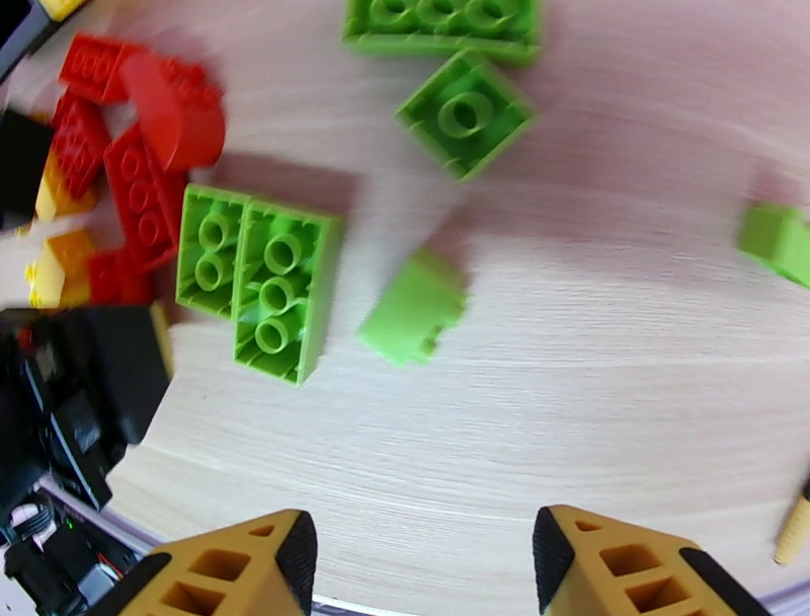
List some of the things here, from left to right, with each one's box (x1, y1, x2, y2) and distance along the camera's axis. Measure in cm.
1. red toy brick: [104, 125, 187, 274]; 14.7 cm
2. red toy brick: [120, 53, 226, 171]; 12.5 cm
3. green toy brick: [176, 184, 251, 319]; 14.5 cm
4. green toy brick: [234, 201, 343, 385]; 14.7 cm
5. green toy brick: [343, 0, 542, 65]; 11.0 cm
6. green toy brick: [357, 248, 467, 367]; 12.7 cm
7. green toy brick: [397, 52, 533, 180]; 12.0 cm

